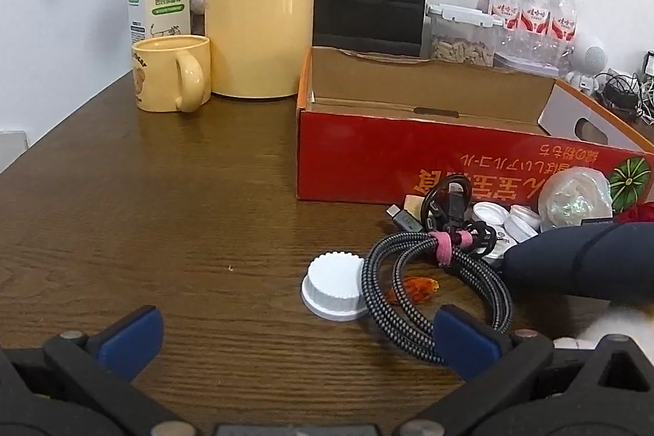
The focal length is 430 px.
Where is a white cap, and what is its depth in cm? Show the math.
Location: (331, 287)
Edge pixels: (301, 289), (361, 285)
Size in pixels = sqrt((361 - 301)**2 + (289 - 285)**2) = 60 px
Physical size ~ 3.2 cm
Distance = focal length * physical size / size in pixels = 430 * 3.2 / 60 = 22.9 cm
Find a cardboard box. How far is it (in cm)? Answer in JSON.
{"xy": [385, 125], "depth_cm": 28.0}
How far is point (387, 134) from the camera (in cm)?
28.3
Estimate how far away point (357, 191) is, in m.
0.311
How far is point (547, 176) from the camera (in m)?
0.292
